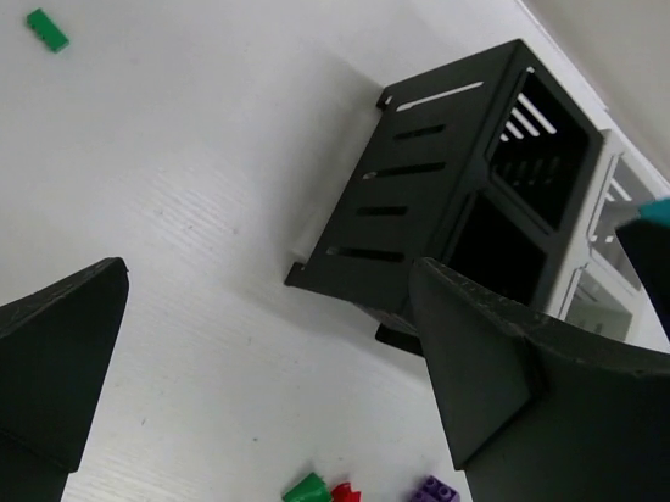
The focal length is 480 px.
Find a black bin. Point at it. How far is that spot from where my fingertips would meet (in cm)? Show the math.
Where the fingertips would meet: pixel (264, 268), depth ≈ 14.9 cm
Black bin: pixel (470, 178), depth ≈ 26.9 cm
Ahead = object depth - fingertip depth = 26.9 - 14.9 = 12.0 cm
Right of the fingertips ≈ 11.2 cm
Down from the fingertips ≈ -3.8 cm
Distance = sqrt(ahead^2 + right^2 + down^2) = sqrt(12.0^2 + 11.2^2 + (-3.8)^2) = 16.8 cm
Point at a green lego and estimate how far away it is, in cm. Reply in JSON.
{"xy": [38, 21], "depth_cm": 28.1}
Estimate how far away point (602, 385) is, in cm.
6.1
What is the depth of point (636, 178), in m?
0.35
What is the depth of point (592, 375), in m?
0.06
